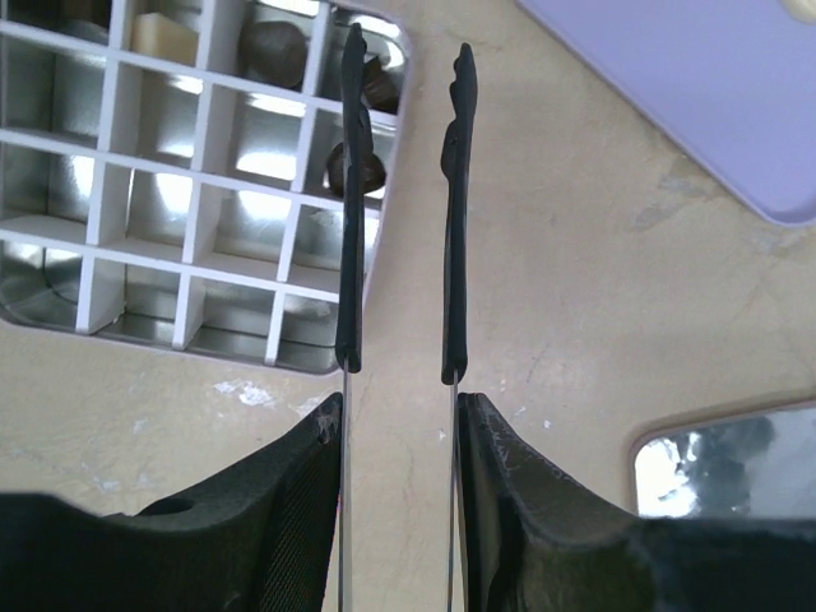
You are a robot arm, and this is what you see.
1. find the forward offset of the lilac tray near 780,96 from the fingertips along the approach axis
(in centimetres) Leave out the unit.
23.6
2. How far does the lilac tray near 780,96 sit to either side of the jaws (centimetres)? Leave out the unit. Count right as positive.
21.4
